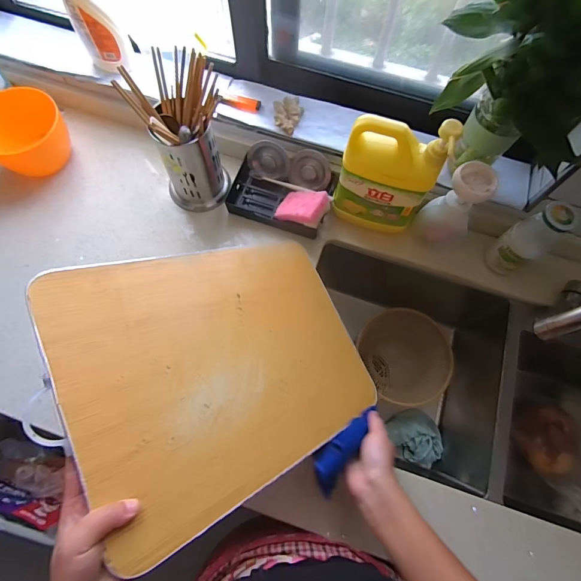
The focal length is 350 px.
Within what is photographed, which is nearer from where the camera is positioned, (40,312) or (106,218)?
(40,312)

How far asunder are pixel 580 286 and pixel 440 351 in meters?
0.277

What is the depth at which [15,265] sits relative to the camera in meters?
0.663

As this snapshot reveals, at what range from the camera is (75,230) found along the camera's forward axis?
679 millimetres

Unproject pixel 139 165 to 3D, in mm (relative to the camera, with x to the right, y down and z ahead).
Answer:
(-310, -256, 722)

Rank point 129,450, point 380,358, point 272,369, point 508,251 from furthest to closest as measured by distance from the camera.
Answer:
point 380,358
point 508,251
point 272,369
point 129,450

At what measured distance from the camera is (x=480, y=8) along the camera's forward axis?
0.448 meters

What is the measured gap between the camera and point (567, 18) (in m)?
0.366

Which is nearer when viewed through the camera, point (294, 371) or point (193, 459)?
point (193, 459)

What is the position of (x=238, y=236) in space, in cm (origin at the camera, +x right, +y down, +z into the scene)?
(-10.0, -10.4, 68.3)

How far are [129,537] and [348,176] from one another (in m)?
0.538

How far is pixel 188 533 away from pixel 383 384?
0.566m

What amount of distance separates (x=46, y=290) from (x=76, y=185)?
17.87 inches

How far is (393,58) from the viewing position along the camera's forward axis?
0.728m

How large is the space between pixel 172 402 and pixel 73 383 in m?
0.097

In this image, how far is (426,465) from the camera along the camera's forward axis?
2.432ft

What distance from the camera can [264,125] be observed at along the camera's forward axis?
0.668m

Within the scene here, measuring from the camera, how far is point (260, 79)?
69.4cm

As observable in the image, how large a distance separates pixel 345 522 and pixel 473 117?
2.118ft

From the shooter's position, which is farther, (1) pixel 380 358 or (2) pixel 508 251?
(1) pixel 380 358

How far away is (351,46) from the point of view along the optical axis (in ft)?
2.440

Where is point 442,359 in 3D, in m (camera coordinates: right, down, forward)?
(0.332, 0.150, 0.771)

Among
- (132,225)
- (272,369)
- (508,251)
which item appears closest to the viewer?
(272,369)
